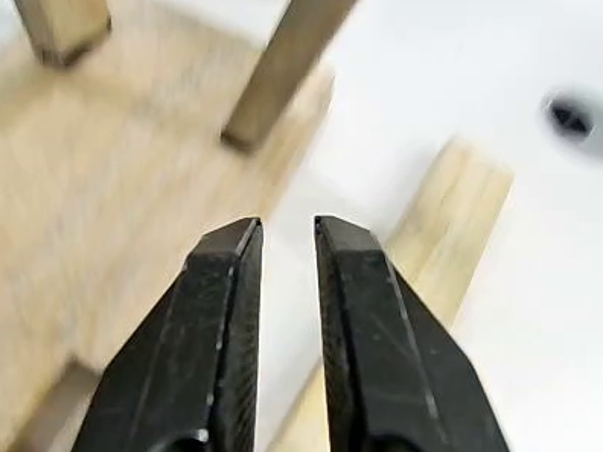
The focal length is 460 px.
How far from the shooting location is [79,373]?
14.7cm

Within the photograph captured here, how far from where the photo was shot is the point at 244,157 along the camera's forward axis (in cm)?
19.1

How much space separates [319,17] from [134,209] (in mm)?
95

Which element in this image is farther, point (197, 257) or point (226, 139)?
point (226, 139)

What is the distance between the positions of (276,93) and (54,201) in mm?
90

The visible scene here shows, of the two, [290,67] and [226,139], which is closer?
[290,67]

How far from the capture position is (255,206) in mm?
184

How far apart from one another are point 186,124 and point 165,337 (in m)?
0.144

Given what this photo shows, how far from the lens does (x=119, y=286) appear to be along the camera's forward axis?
0.160 metres

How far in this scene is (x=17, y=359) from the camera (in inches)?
5.67

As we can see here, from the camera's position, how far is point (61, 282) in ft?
0.512

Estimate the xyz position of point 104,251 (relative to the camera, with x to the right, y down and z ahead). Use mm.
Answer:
(-70, 9, 163)

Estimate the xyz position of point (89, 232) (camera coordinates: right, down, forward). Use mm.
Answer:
(-76, 2, 165)

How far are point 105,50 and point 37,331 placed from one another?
12.4cm

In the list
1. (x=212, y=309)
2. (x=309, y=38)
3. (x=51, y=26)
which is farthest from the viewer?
(x=51, y=26)

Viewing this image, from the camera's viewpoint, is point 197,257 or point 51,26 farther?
point 51,26

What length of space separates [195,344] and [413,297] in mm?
32

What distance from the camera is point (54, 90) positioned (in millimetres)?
188

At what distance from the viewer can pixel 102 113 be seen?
187 mm

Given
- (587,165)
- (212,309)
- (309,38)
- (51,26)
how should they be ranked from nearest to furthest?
(212,309) → (309,38) → (51,26) → (587,165)

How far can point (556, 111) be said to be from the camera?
10.71 inches

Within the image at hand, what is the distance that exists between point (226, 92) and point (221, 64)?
16mm

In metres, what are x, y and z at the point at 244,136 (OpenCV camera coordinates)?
(-0.024, -0.038, 0.190)
